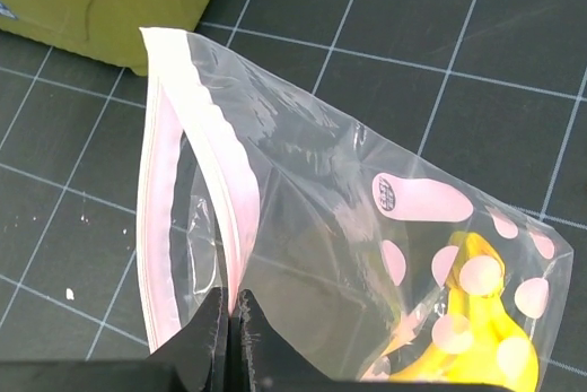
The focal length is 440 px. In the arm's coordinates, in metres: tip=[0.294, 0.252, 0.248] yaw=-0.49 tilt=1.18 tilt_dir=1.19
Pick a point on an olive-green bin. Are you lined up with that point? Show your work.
Olive-green bin: pixel (87, 17)
Spot straight below the gripper: (302, 350)
Error right in the image: about -0.156 m
Error up in the image: about 0.263 m
Image right, in the arm's axes = (cos(yaw), sin(yaw)) = (cos(-0.49), sin(-0.49)) = (0.882, -0.471)
Image up, in the arm's axes = (-sin(yaw), cos(yaw)) = (0.471, 0.882)
Move = error right * image right + error up * image up = -0.156 * (0.882, -0.471) + 0.263 * (0.471, 0.882) = (-0.014, 0.305) m
New position = tip + move = (0.294, 0.252) + (-0.014, 0.305) = (0.280, 0.557) m
Length of the move = sqrt((-0.014)^2 + 0.305^2) = 0.305 m
Lined up (within 0.02 m)? 0.305 >= 0.02, so no
